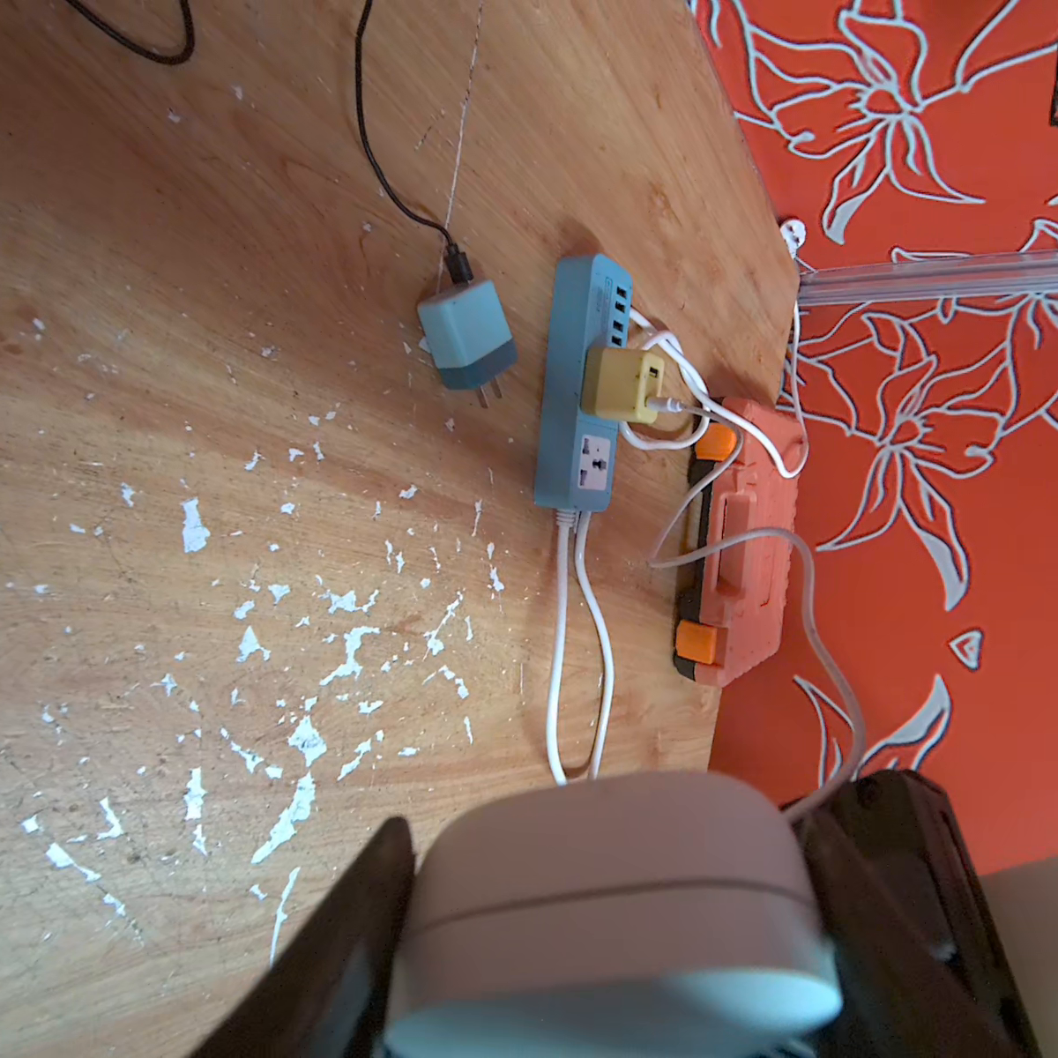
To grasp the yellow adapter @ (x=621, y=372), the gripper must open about 4.9 cm.
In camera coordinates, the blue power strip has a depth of 38.5 cm.
